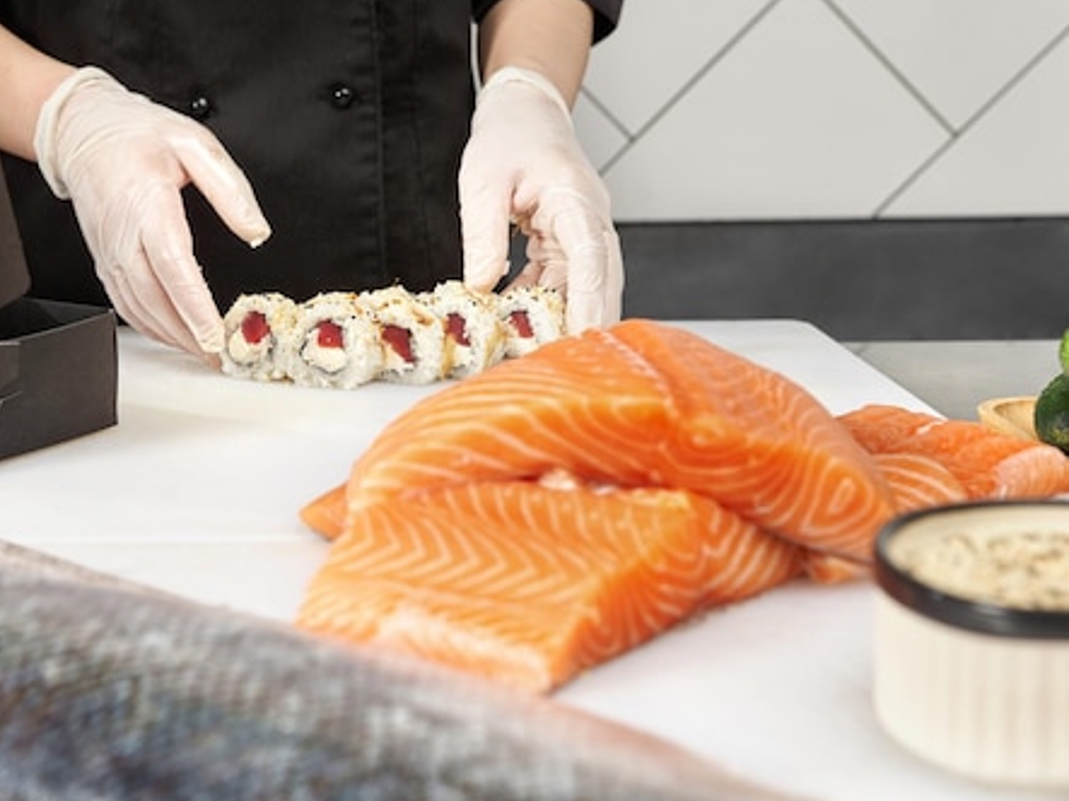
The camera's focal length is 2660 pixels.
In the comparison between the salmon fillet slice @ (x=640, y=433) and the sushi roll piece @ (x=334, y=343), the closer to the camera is the salmon fillet slice.
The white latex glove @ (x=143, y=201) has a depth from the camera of 1.40 meters.
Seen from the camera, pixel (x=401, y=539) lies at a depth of 1.13 meters.
